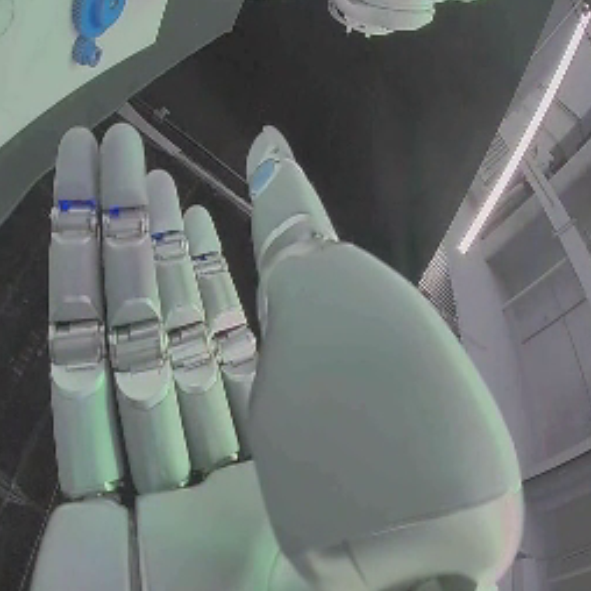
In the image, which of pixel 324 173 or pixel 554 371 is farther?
pixel 554 371

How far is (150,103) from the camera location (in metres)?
0.94

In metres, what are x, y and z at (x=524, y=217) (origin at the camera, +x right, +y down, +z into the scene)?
(2.232, -0.576, 2.526)

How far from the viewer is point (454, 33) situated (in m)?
0.98

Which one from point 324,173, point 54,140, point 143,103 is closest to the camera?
point 54,140

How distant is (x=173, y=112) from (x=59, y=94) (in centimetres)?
89.6

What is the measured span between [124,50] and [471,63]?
132.2 centimetres

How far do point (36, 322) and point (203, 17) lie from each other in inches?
26.51

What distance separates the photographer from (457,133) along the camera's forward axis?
1.17 m

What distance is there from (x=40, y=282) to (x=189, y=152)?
0.57 metres

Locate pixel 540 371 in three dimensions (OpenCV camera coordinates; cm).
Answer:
(200.3, 52.9, 208.6)

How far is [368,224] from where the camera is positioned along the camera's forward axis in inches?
51.59

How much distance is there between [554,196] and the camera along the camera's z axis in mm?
2033

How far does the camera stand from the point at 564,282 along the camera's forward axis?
216.2 centimetres

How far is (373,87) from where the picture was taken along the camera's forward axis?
1.06 m

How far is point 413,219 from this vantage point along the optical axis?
133.0cm

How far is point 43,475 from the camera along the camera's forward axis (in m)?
0.51

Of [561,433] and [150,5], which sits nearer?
[150,5]

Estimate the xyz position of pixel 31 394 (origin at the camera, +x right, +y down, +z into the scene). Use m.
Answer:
(-0.594, 0.189, 0.550)

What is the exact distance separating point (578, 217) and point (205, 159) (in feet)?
9.84

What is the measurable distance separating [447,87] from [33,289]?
152.9 cm

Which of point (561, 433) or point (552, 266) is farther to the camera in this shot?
point (552, 266)

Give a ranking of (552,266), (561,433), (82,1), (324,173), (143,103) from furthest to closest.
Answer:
(552,266)
(561,433)
(324,173)
(143,103)
(82,1)
